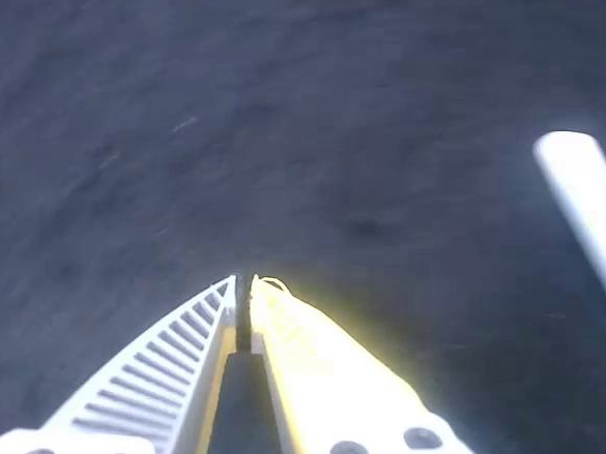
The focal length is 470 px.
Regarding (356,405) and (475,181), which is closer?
(356,405)

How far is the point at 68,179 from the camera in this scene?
0.154 m

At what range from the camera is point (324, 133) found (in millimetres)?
155

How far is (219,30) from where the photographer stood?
162 millimetres

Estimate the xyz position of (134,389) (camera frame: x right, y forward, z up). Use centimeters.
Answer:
(-3.1, 8.6, -3.0)

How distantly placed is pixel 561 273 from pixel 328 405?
9.9 centimetres

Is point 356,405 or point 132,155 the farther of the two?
point 132,155

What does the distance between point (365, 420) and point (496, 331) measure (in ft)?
0.265

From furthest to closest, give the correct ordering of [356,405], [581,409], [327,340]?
[581,409], [327,340], [356,405]

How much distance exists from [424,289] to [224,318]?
6.5 centimetres

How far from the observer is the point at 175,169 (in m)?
0.154

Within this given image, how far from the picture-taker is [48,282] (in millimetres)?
148

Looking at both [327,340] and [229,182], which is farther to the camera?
[229,182]

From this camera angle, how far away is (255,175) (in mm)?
153

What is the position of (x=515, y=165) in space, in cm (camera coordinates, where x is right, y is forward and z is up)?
(6.7, 15.2, 1.9)

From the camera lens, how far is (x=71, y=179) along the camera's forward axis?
154 mm

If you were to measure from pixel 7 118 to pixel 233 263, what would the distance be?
9.3cm

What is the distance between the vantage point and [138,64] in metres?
0.160

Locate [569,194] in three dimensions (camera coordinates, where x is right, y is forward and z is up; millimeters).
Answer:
(82, 149, 10)

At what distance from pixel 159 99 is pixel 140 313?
0.071 metres

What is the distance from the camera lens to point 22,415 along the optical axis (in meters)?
0.141

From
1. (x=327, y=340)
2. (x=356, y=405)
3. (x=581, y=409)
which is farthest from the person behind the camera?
(x=581, y=409)

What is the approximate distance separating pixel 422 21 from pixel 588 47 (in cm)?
5.5
